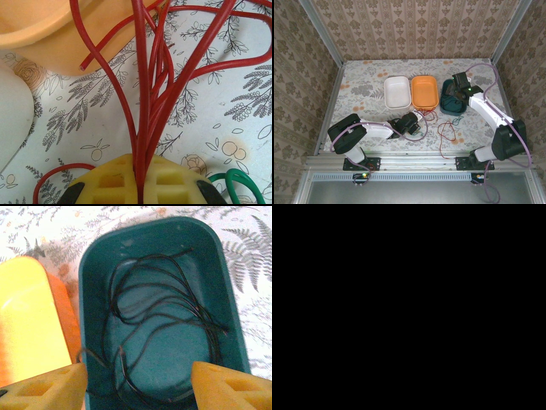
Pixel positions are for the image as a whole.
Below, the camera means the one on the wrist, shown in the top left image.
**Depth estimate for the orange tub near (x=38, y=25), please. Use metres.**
0.073

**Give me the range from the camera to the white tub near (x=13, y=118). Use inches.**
4.4

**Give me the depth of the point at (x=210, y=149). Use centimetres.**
10.2

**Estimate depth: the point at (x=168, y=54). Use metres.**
0.110

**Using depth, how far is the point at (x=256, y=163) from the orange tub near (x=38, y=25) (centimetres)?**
13.4

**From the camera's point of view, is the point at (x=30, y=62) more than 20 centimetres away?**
No.

